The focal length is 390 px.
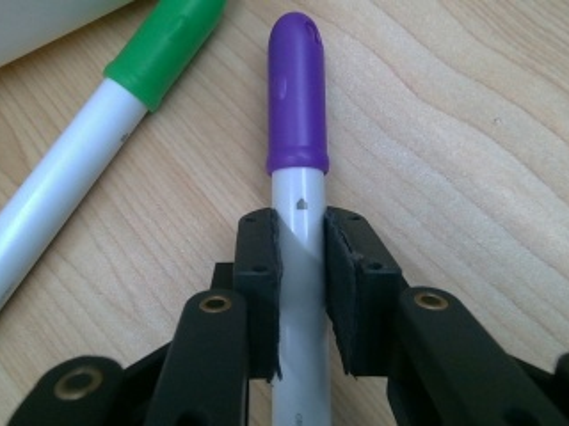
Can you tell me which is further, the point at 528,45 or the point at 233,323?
the point at 528,45

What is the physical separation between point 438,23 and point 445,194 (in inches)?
2.16

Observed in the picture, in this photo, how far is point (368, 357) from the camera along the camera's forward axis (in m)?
0.074

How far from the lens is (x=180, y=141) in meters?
0.116

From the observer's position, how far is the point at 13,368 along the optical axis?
10.5cm

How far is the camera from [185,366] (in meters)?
0.054

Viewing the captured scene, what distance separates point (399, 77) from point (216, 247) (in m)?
0.076

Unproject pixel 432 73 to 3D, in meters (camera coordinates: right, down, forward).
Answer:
(0.045, -0.043, 0.121)

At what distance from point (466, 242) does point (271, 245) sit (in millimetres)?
66

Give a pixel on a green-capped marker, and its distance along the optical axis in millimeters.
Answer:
(70, 169), 101 millimeters

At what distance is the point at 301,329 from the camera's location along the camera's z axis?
82 millimetres

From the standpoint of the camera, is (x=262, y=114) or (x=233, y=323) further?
(x=262, y=114)

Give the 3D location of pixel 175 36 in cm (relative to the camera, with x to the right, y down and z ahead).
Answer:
(-3.1, -4.9, 10.6)

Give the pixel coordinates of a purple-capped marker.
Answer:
(296, 107)

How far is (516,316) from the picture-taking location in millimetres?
110

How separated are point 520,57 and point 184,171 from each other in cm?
10.9

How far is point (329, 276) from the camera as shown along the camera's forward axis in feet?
0.278

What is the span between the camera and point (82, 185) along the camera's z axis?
0.104 metres
